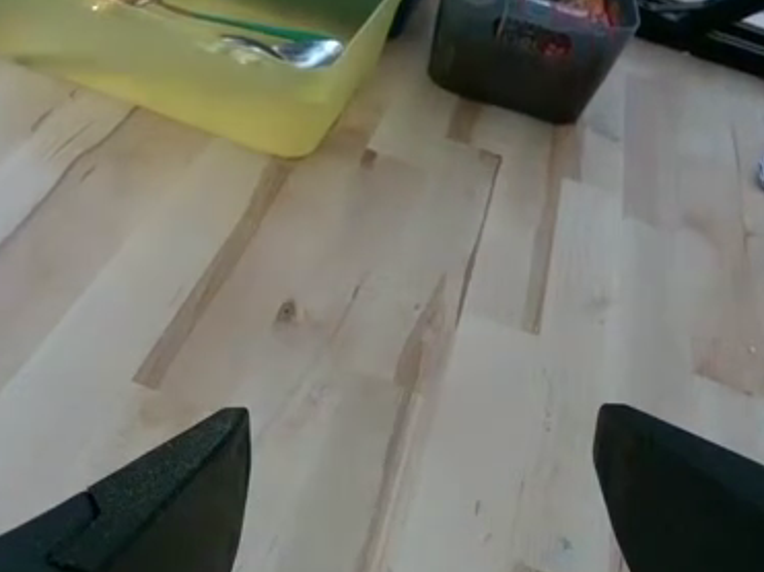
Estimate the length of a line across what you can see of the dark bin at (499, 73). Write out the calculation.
Physical size ≈ 12.9 cm
Edge pixels: (441, 6), (626, 39)
Apparent size = √((626 - 441)² + (39 - 6)²) = 188 px
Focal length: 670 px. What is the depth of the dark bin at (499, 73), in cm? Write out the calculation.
Distance = focal length · physical size / apparent size = 670 · 12.9 / 188 = 46.0 cm
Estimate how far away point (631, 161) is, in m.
0.492
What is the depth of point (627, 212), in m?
0.447
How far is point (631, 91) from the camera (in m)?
0.565
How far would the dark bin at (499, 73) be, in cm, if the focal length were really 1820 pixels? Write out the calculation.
Distance = focal length · physical size / apparent size = 1820 · 12.9 / 188 = 124.9 cm
